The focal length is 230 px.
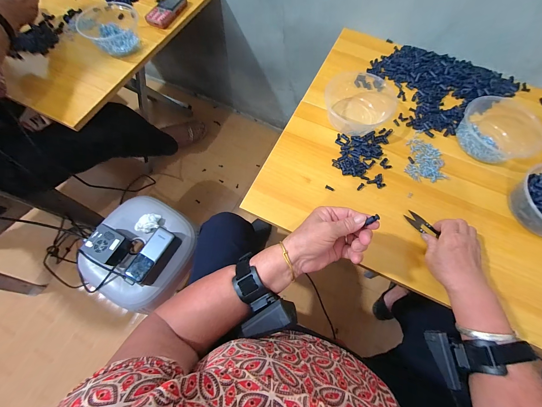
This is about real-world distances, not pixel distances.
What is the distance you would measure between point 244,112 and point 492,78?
2.875 feet

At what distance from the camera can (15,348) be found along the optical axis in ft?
2.255

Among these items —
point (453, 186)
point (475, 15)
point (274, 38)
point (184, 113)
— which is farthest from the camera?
point (184, 113)

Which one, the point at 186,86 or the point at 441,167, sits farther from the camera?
the point at 186,86

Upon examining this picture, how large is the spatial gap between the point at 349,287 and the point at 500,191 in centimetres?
50.9

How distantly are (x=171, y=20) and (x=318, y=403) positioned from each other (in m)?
0.829

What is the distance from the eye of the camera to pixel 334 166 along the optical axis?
460 millimetres

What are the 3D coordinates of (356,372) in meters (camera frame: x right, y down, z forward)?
(0.108, 0.211, 0.292)

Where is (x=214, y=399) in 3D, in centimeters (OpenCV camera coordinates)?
(-4.6, 15.8, 18.8)

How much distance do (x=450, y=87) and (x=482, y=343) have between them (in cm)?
51.8

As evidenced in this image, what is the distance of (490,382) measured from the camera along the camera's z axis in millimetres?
270

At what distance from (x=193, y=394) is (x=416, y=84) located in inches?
26.59

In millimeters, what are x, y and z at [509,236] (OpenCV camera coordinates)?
(416, 58, 406)

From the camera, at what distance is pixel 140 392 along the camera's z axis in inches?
7.23

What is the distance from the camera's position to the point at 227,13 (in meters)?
0.729

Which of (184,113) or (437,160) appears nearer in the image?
(437,160)

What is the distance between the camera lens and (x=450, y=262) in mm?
336

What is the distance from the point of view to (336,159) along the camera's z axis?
1.526 ft

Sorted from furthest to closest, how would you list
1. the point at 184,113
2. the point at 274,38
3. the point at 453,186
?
the point at 184,113
the point at 274,38
the point at 453,186

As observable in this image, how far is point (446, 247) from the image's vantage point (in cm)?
34.6

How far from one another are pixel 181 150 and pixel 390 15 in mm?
817

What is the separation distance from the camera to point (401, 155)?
468 millimetres

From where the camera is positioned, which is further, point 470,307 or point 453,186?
point 453,186
